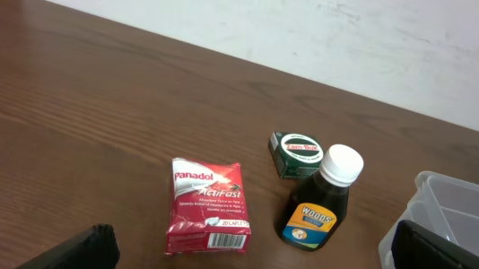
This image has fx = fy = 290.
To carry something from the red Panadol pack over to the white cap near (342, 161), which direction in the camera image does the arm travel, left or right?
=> right
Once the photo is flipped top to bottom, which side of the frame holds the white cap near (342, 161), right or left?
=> right
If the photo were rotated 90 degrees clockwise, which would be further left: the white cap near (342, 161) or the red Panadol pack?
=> the red Panadol pack
